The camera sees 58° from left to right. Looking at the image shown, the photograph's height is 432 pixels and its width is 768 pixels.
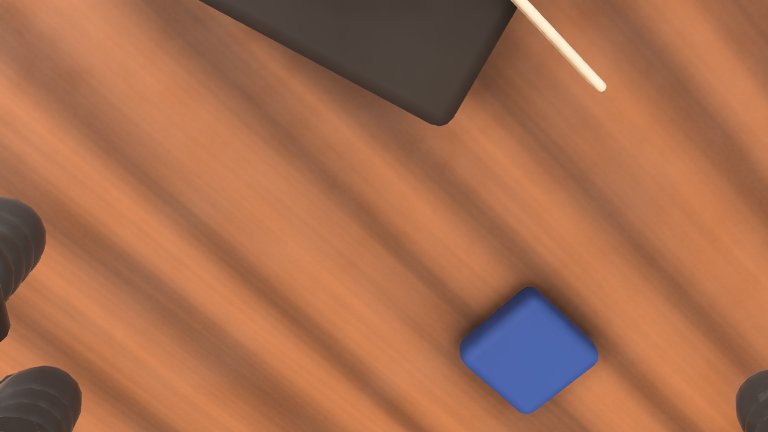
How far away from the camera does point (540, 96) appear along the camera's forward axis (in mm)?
298

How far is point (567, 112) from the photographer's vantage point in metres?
0.30

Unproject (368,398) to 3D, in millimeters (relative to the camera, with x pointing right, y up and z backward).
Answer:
(-8, -94, -360)

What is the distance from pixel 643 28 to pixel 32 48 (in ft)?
0.85

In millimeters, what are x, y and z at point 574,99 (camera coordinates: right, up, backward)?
(82, 50, -298)

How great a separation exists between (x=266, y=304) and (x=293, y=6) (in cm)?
16.0

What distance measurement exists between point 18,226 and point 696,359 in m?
0.32

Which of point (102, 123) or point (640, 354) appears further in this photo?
point (640, 354)

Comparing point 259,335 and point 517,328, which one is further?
point 259,335

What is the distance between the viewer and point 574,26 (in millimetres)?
287

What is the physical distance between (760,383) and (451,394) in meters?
0.23

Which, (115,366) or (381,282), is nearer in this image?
(381,282)

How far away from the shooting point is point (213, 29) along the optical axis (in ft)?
0.96

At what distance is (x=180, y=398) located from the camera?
0.36m

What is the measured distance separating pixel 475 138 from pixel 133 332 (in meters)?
0.20

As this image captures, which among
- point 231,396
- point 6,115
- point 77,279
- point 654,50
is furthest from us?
point 231,396

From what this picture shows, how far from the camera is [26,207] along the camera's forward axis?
12.8 centimetres

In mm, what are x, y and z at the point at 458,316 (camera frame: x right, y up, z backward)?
(36, -49, -340)

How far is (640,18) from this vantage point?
0.28m

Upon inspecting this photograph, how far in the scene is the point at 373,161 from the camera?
31.2 centimetres

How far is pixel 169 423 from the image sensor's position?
37.0 cm

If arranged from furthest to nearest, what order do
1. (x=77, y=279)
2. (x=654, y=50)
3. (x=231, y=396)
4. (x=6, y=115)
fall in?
(x=231, y=396), (x=77, y=279), (x=6, y=115), (x=654, y=50)

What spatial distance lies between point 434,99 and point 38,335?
0.24m
